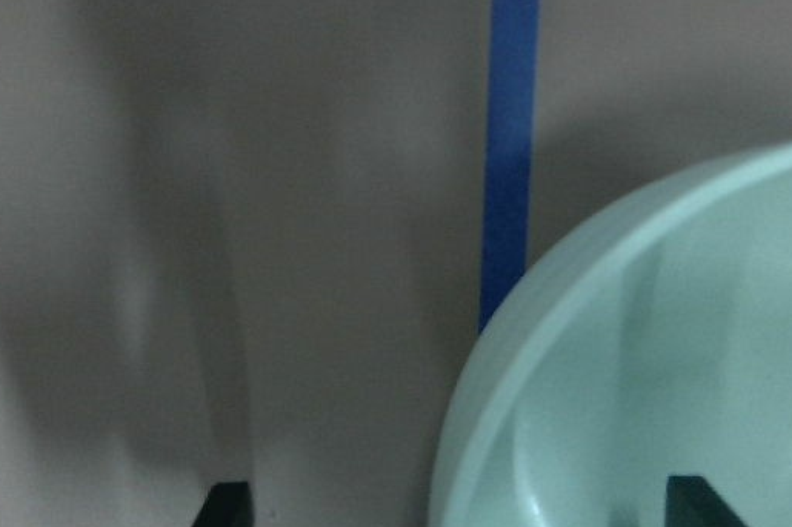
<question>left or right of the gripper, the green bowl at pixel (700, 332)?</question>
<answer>Right.</answer>
